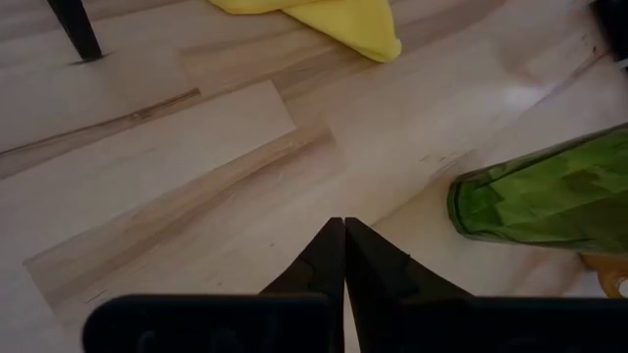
- In tool terms, how much left/right and up/down until the tool tip points at the black shelf leg at (73, 28) in m?
- The planar move that aligns the end effector with the black shelf leg at (73, 28) is 0.134 metres left and 0.073 metres up.
- you're the gripper. is the tumbler at (549, 196) less than 0.2 metres from your fingertips? True or false?
- True
- How far forward until the jaws are level with the black shelf leg at (73, 28) in m?
- The approach-axis offset between the TCP and the black shelf leg at (73, 28) is 0.079 metres.
